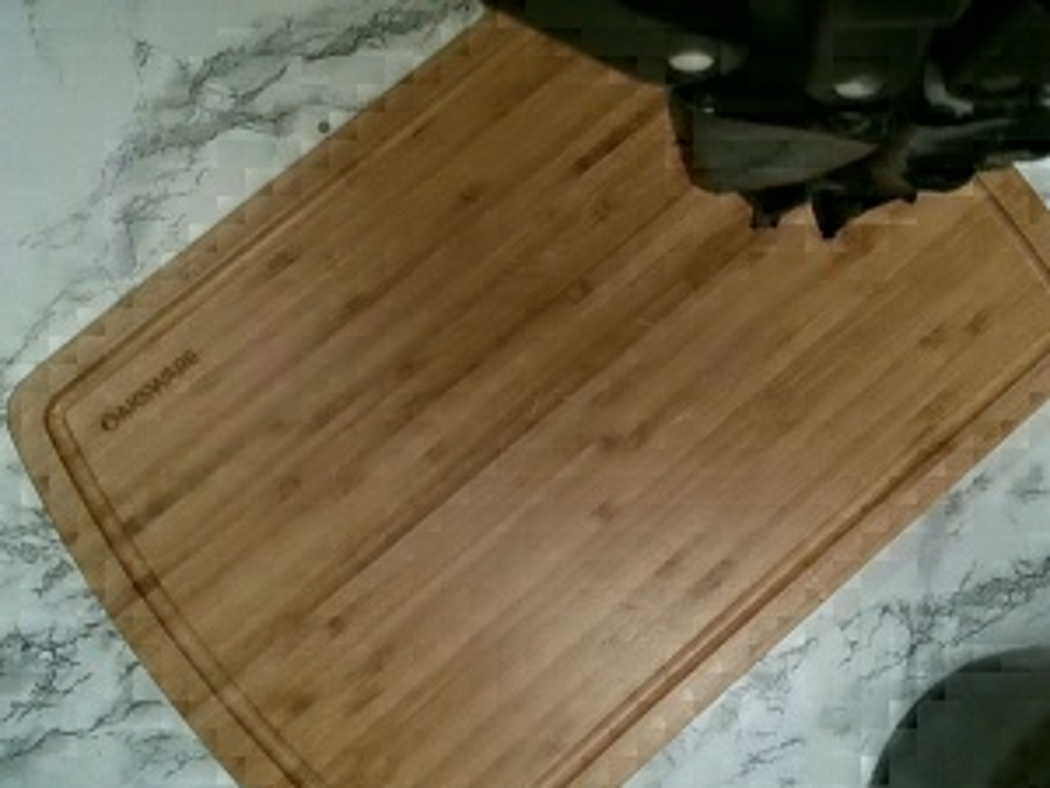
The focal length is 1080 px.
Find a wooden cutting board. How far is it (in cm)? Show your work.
Position in the image: (554, 474)
Opposite edges: (343, 131), (767, 649)
Apparent size = sqrt((767 - 343)^2 + (649 - 131)^2) = 669 px
True size: about 29.3 cm
Distance from the camera = focal length * true size / apparent size = 1080 * 29.3 / 669 = 47.3 cm
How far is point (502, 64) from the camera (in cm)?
49.0
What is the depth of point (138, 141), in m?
0.498
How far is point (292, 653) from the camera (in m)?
0.448
